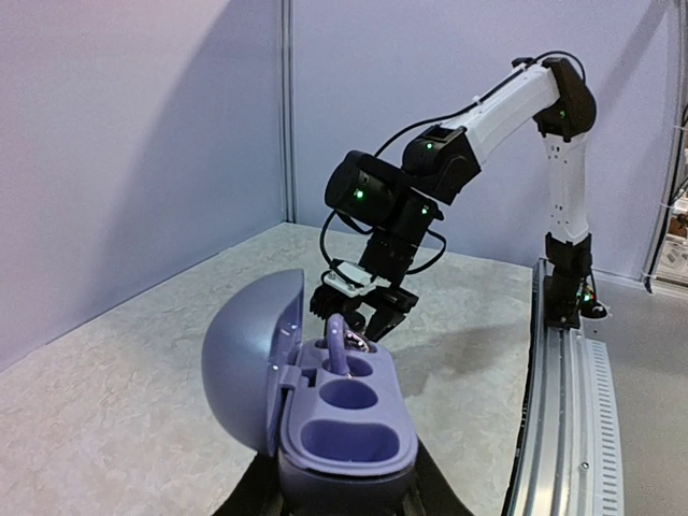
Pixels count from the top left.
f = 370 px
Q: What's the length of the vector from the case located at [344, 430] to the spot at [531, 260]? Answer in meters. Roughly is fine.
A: It's about 0.90 meters.
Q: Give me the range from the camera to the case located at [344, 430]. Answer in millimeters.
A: It's 66 millimeters away.
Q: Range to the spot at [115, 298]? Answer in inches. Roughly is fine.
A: Roughly 25 inches.
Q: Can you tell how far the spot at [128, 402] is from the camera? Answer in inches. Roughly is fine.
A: Depth: 16 inches.
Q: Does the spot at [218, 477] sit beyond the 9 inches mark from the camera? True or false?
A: true
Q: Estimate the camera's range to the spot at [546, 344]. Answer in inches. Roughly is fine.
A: Maybe 20 inches.
